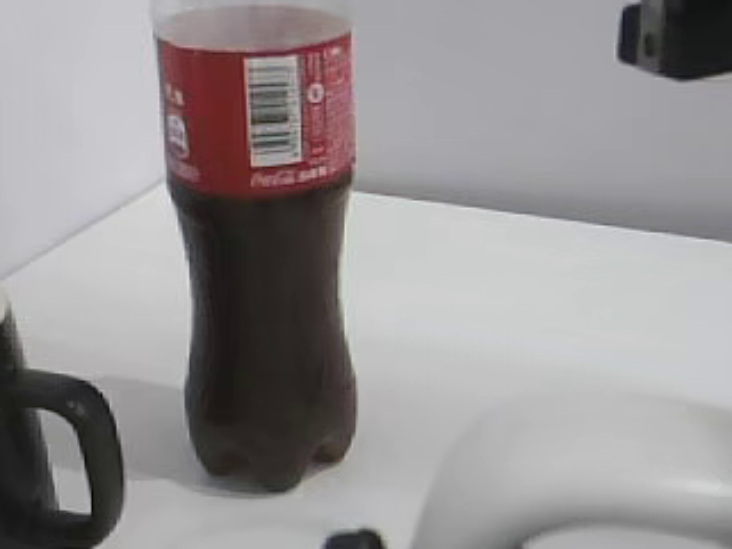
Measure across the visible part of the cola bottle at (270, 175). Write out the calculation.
Physical span ≈ 5.9 cm
Opposite edges: (167, 179), (352, 172)
Span in the image = √((352 - 167)² + (179 - 172)²) = 185 px
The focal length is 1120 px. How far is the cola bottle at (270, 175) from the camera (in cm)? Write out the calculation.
Depth = focal length × physical span / span in the image = 1120 × 5.9 / 185 = 35.7 cm
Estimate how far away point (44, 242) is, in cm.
59.5
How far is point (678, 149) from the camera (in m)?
0.643
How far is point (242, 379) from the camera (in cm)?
38.3
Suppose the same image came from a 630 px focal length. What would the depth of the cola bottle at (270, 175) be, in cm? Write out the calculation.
Depth = focal length × physical span / span in the image = 630 × 5.9 / 185 = 20.1 cm
